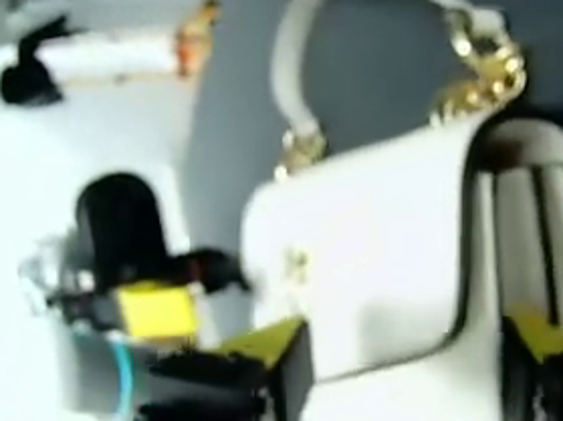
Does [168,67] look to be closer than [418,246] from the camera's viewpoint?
No

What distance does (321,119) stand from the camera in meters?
0.258

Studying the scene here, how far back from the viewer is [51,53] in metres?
2.750

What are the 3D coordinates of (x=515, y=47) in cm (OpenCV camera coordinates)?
(7.3, -5.2, 11.5)

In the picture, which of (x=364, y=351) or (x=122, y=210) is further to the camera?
(x=122, y=210)

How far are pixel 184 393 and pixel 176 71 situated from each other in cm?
345.1

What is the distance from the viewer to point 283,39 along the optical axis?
277 millimetres

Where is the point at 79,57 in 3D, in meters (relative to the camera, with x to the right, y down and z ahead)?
(-1.597, -1.057, 2.868)

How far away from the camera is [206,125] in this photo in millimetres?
620

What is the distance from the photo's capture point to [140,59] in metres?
3.143

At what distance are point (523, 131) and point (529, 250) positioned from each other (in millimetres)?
34

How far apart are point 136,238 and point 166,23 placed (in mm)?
3641

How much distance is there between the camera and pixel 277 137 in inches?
13.34

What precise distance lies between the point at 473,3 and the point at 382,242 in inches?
3.61

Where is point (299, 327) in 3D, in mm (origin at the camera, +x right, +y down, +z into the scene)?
(4, 29, 106)

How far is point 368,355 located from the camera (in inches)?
5.01

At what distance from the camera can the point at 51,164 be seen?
8.598 ft

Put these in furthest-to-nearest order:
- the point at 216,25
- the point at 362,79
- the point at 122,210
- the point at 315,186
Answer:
1. the point at 216,25
2. the point at 122,210
3. the point at 362,79
4. the point at 315,186

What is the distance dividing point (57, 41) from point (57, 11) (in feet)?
1.536

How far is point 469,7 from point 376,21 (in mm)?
66

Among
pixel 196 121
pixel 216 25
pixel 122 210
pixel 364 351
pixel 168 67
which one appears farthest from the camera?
pixel 168 67

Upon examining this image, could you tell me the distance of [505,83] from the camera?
0.392 ft

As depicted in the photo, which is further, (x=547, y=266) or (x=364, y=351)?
(x=364, y=351)
